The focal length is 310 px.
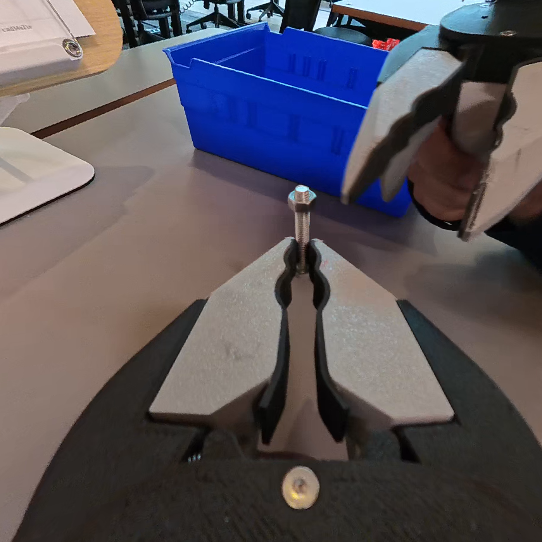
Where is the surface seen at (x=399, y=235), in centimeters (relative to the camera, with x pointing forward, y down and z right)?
(30.4, -3.6, 13.2)

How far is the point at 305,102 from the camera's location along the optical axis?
0.28 metres

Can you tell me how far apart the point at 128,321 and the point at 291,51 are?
43.0cm

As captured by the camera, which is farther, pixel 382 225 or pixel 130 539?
pixel 382 225

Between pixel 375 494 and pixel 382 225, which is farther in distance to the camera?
pixel 382 225

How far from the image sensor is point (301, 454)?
17.5cm

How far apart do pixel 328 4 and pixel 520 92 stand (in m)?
6.23

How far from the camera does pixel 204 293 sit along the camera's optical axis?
0.25 meters

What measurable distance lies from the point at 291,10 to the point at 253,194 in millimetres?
2097

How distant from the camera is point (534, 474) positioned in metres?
0.05

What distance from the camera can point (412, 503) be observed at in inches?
1.81

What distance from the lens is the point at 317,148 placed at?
308mm

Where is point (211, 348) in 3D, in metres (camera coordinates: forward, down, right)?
(0.081, 0.019, -0.014)

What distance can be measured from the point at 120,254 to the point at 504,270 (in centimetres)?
34.7

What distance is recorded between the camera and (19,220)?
0.969 ft

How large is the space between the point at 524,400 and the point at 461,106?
0.636 ft

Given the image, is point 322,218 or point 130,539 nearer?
point 130,539

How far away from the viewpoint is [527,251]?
0.854 feet

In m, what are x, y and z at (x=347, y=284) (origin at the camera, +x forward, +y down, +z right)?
(0.099, 0.004, 0.025)

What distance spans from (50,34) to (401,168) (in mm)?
271

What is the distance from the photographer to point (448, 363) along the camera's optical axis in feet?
0.23
